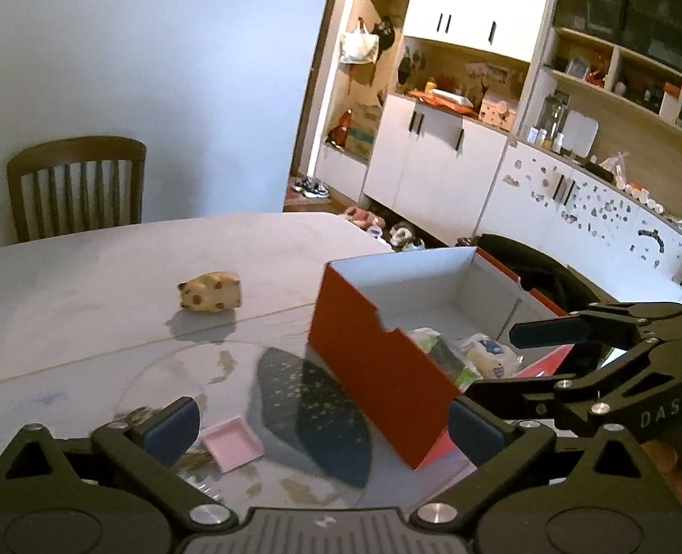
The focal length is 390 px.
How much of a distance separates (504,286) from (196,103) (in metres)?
1.064

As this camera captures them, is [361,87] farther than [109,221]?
Yes

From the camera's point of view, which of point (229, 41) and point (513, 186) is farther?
point (513, 186)

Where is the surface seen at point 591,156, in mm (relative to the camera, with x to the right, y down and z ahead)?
(1403, -703, 1767)

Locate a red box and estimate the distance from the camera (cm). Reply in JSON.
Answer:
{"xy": [369, 372], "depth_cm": 36.8}

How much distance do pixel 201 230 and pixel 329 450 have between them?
1.450ft

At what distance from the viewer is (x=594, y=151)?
1.738 meters

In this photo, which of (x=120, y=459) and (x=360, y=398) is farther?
(x=360, y=398)

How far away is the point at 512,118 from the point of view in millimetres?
1956

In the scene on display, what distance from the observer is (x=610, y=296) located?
1.566 m

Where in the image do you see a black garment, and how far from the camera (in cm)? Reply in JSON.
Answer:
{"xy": [535, 267], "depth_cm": 82.9}

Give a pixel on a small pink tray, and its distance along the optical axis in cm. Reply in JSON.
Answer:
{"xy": [233, 444], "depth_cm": 30.7}

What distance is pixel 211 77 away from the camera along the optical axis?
1.075 metres

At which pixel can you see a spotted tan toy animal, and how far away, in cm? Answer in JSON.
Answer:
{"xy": [210, 295], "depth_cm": 43.0}

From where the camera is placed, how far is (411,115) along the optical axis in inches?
92.79

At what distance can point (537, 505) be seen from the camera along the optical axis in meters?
0.053

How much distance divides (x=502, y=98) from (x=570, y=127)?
47.1 centimetres

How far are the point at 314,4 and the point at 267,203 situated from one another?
80.1 cm

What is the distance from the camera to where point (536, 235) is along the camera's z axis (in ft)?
6.110

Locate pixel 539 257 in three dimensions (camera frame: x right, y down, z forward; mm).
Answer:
(464, -52, 821)

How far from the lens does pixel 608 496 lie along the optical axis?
2.00 inches
